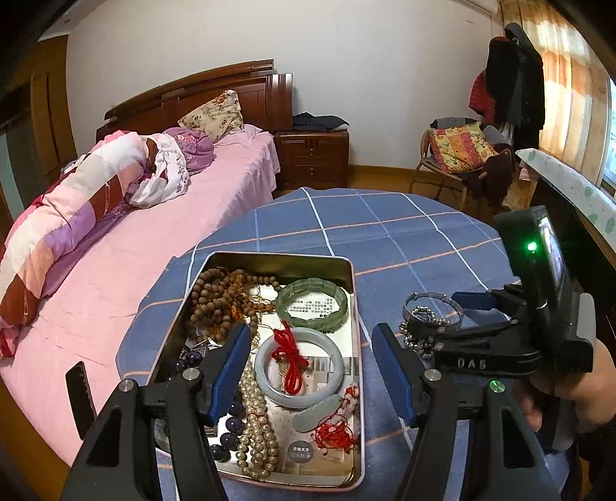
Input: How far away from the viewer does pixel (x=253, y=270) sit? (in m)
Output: 0.249 m
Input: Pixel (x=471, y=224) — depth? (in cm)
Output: 34.4 cm
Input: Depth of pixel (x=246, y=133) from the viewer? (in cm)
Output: 137.3 cm
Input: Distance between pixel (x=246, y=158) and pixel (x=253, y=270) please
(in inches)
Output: 42.1 in
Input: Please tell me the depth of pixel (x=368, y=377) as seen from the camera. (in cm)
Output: 18.4 cm
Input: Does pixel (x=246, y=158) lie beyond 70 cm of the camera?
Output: yes
